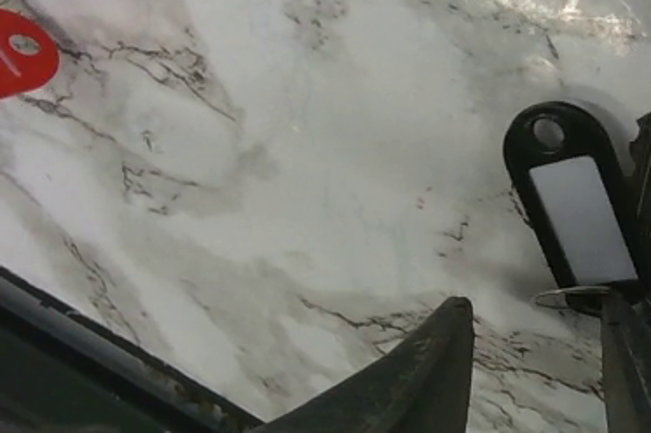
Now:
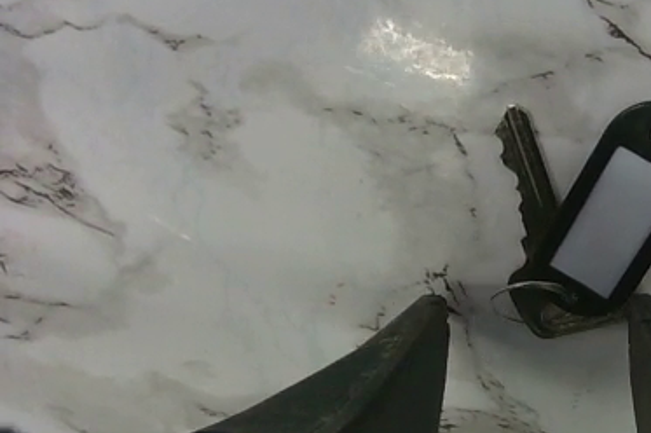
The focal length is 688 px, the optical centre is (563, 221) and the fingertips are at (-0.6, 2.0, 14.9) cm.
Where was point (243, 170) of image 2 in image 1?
[346, 62]
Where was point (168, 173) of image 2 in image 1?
[281, 62]
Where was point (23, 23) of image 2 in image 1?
out of view
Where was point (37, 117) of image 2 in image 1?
[178, 1]
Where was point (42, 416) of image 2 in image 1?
[174, 288]
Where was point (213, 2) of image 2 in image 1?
out of view
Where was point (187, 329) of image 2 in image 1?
[292, 219]
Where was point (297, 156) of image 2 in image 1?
[395, 50]
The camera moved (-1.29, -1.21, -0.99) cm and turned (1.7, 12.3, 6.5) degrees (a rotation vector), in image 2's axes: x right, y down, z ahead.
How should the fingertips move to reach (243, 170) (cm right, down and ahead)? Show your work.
Same point in image 1: (346, 62)
Lens distortion: small
With the camera's turn undone = (346, 62) rotated by (-1.7, -12.3, -6.5) degrees = (153, 105)
Disparity in x = 153 - 243 = -90 px
Pixels from centre = 153 - 563 = -410 px
Depth = (focal length * move right - pixels from centre * move ahead) / disparity = (688 * (-1.29) - (-410) * (-0.99)) / (-90) = (-887.52 - 405.9) / (-90) = -1293.42 / (-90) = 14.4 cm
Right of the camera = (x - centre x) * depth / focal length = (243 - 563) * 14.4 / 688 = -6.7 cm
Down from the camera = (y - centre y) * depth / focal length = (170 - 221) * 14.4 / 688 = -1.1 cm
From the fingertips = (right, down, depth) - fingertips = (-6.7, -1.1, 14.4) - (-0.6, 2.0, 14.9) = (-6.1, -3.1, -0.5) cm
Between the fingers? no
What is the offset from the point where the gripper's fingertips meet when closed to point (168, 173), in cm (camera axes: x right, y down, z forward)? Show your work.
Same point in image 1: (281, 62)
Lens distortion: small
With the camera's turn undone = (281, 62) rotated by (-1.7, -12.3, -6.5) degrees = (73, 111)
Disparity in x = 73 - 168 = -95 px
Pixels from centre = 73 - 563 = -490 px
Depth = (focal length * move right - pixels from centre * move ahead) / disparity = (688 * (-1.29) - (-490) * (-0.99)) / (-95) = (-887.52 - 485.1) / (-95) = -1372.62 / (-95) = 14.4 cm
Right of the camera = (x - centre x) * depth / focal length = (168 - 563) * 14.4 / 688 = -8.3 cm
Down from the camera = (y - centre y) * depth / focal length = (173 - 221) * 14.4 / 688 = -1.0 cm
From the fingertips = (right, down, depth) - fingertips = (-8.3, -1.0, 14.4) - (-0.6, 2.0, 14.9) = (-7.7, -3.0, -0.5) cm
Between the fingers? no
